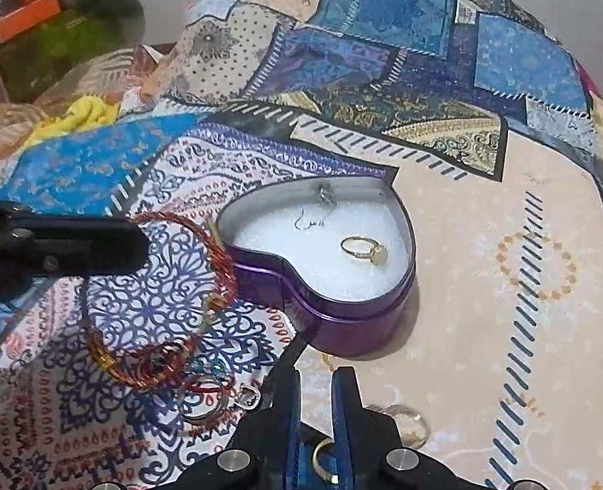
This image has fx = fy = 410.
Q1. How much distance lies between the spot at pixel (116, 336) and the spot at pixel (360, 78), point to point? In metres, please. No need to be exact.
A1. about 0.45 meters

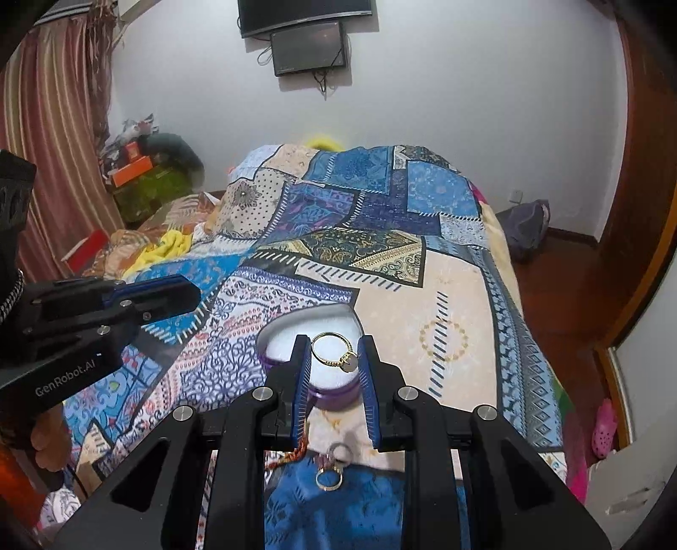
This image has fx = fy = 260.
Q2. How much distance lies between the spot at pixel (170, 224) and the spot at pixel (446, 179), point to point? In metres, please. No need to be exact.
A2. about 1.11 meters

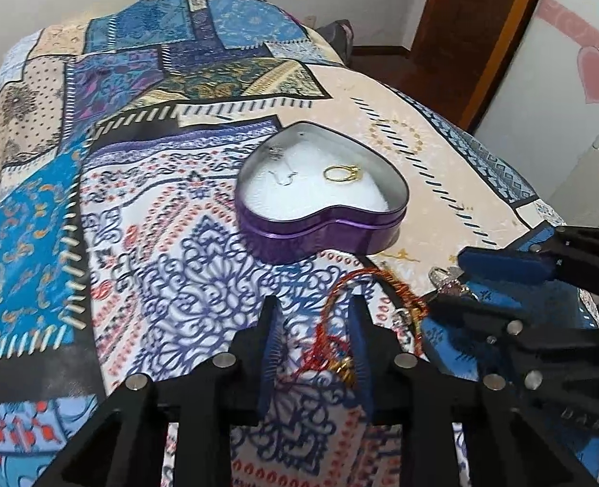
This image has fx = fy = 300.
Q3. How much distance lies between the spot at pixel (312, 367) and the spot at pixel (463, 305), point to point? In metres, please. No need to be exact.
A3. about 0.08 meters

